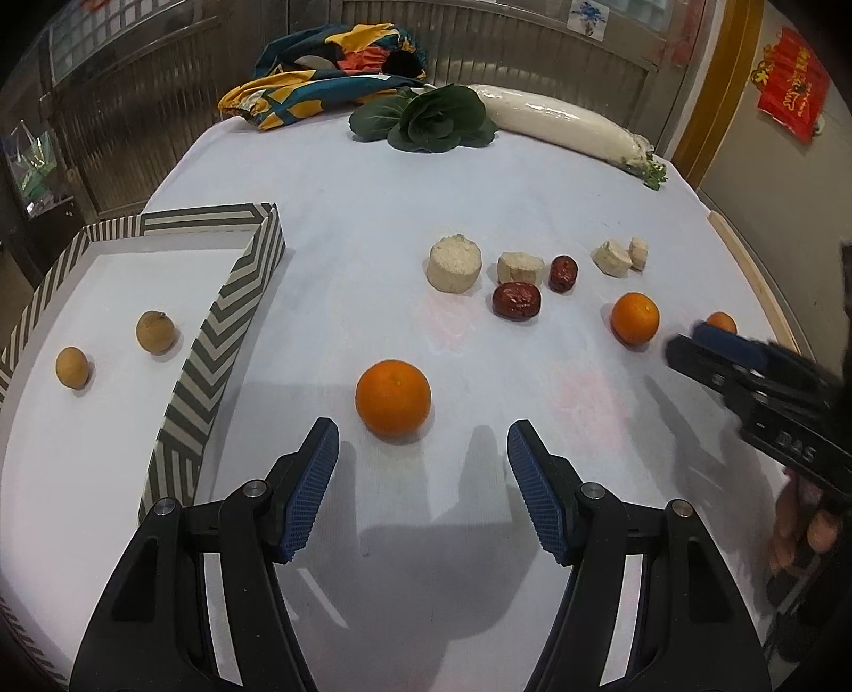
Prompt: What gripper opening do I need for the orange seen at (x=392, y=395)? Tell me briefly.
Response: The orange seen at (x=392, y=395) has a width of 3.0 centimetres.

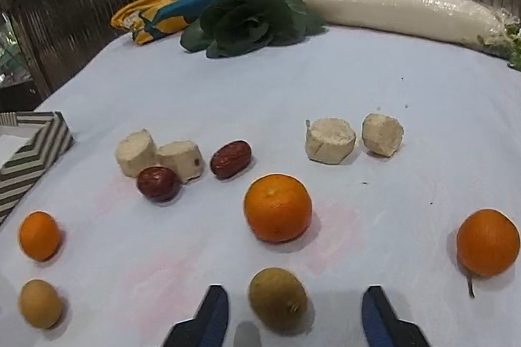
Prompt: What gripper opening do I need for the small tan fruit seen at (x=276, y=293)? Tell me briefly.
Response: The small tan fruit seen at (x=276, y=293) has a width of 2.6 centimetres.

